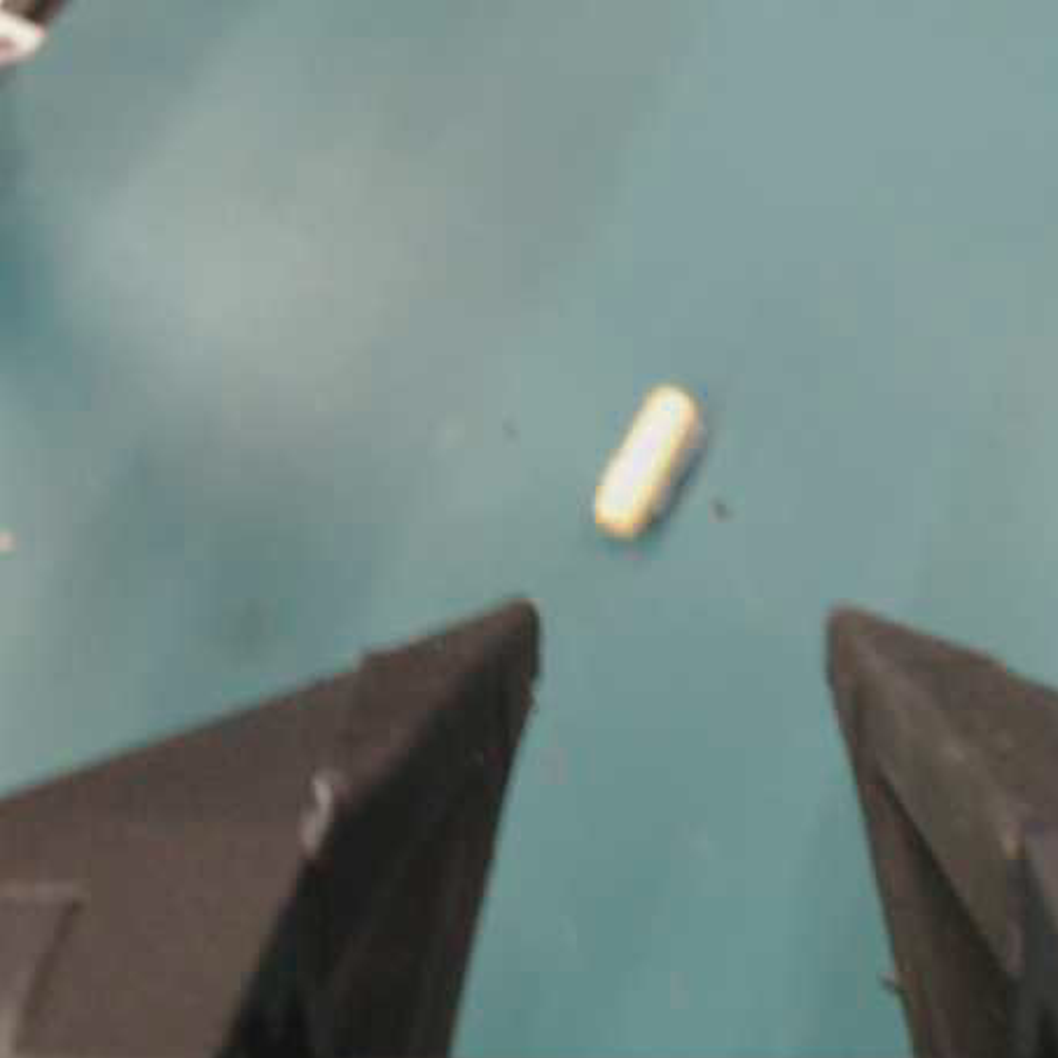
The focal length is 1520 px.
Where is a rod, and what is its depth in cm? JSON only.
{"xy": [648, 461], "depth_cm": 23.7}
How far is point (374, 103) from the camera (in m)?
0.267
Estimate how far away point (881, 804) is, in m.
0.131
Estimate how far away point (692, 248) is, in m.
0.258
